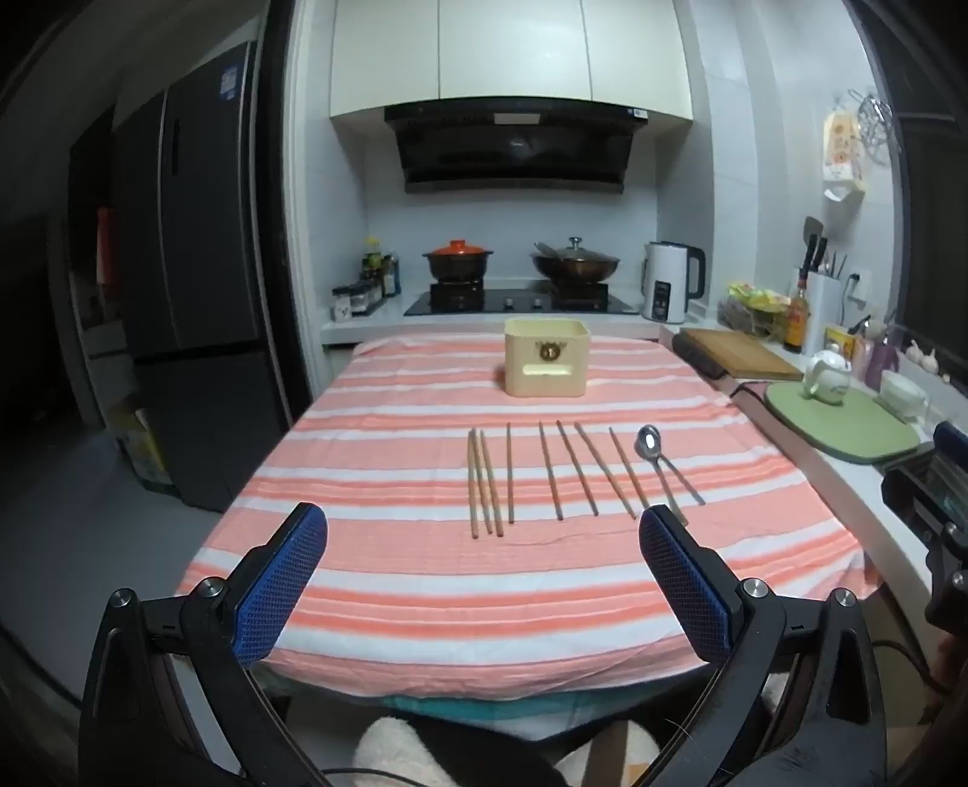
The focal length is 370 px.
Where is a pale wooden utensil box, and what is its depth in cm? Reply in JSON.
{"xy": [546, 353], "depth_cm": 65.2}
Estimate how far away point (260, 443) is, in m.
1.13
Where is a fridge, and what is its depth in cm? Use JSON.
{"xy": [196, 318], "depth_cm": 93.0}
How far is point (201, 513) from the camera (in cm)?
131.2
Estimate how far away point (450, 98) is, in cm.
87.6
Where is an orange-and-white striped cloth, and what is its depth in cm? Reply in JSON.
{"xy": [415, 608], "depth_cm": 30.2}
